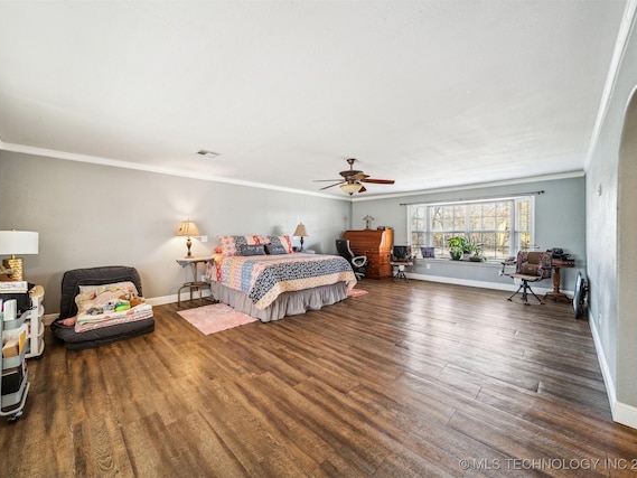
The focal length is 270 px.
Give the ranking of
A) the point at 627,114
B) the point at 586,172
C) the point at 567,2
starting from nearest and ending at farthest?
the point at 567,2, the point at 627,114, the point at 586,172

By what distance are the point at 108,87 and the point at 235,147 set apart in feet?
5.30

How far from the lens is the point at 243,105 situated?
8.01 feet

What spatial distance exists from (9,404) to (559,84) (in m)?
4.66

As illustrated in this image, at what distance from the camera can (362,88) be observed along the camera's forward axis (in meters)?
2.19

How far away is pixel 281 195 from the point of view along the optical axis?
6796 millimetres

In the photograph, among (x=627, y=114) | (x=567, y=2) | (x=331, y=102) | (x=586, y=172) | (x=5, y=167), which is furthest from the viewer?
(x=586, y=172)

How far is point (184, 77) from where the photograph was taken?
1982mm

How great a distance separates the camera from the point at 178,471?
4.69ft

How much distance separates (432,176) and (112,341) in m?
5.79

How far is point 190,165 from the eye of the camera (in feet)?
14.6

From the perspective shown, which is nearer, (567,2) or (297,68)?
(567,2)

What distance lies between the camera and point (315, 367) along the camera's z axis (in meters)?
2.57

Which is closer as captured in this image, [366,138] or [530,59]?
[530,59]

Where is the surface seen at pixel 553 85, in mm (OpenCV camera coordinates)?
(1847, -1211, 2228)

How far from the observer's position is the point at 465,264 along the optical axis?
664 centimetres

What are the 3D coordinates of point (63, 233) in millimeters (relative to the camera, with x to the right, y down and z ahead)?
(-3662, -79, 3681)

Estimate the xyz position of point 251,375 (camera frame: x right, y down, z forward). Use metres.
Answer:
(-0.61, 1.23, 2.41)

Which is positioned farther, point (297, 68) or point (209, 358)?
point (209, 358)

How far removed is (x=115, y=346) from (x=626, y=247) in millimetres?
4653

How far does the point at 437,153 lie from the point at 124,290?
4846mm

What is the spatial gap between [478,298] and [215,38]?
5772 mm

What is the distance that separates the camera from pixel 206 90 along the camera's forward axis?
7.08 feet
